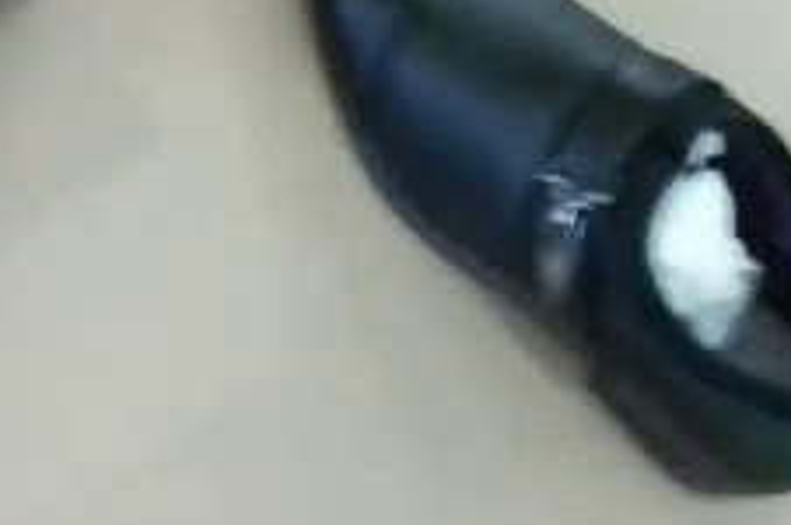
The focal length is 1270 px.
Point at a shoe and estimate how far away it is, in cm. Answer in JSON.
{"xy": [589, 229], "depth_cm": 37.6}
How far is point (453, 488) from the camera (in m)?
0.425
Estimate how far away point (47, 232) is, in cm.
40.7
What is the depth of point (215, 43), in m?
0.438
